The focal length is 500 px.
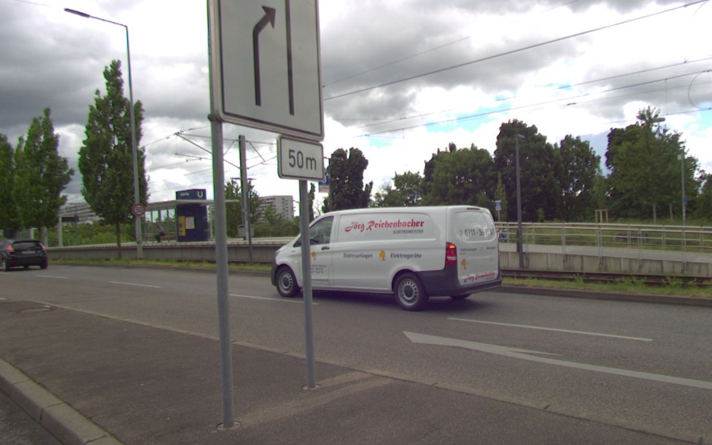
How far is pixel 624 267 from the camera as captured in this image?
604 inches

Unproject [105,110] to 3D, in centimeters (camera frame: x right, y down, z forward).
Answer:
(-1284, -562, 2691)

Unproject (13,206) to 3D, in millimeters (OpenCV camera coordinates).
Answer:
(-23932, -1086, 37061)

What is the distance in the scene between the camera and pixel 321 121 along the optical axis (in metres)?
4.47

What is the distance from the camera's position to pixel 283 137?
13.1ft

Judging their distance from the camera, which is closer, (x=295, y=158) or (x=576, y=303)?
(x=295, y=158)

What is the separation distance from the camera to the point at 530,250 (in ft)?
28.9

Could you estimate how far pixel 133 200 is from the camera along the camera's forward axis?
87.7 feet

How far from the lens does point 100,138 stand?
26666 millimetres

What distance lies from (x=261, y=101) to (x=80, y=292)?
40.0ft

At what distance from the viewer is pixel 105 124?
87.6ft

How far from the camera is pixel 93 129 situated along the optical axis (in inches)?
1094

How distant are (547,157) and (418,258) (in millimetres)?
39106

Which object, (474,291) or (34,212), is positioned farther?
(34,212)

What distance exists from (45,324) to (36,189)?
1194 inches

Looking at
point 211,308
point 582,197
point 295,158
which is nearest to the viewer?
point 295,158

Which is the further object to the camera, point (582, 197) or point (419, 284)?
point (582, 197)

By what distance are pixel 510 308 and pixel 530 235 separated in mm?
1321

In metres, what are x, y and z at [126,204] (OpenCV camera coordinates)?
(-11.68, -0.90, 26.57)

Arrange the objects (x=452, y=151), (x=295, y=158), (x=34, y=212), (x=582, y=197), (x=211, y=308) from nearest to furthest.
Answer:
(x=295, y=158) < (x=211, y=308) < (x=34, y=212) < (x=582, y=197) < (x=452, y=151)

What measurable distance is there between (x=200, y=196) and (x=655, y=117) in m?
29.8

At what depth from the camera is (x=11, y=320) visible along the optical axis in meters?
8.46

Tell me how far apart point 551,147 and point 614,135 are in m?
5.44
